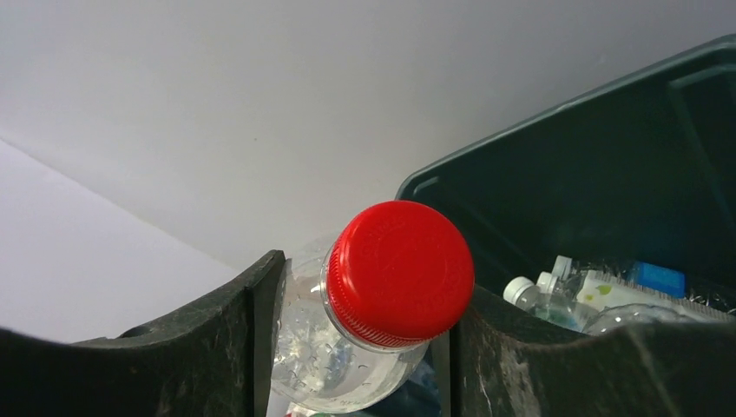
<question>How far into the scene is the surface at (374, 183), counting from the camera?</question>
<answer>58.0 cm.</answer>
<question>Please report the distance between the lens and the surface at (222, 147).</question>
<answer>61.8 cm.</answer>
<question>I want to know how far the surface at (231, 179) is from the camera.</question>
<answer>68.7 cm.</answer>
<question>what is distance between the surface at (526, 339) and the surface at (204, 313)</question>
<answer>6.8 cm.</answer>
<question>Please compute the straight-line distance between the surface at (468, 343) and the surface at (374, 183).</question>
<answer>49.8 cm.</answer>
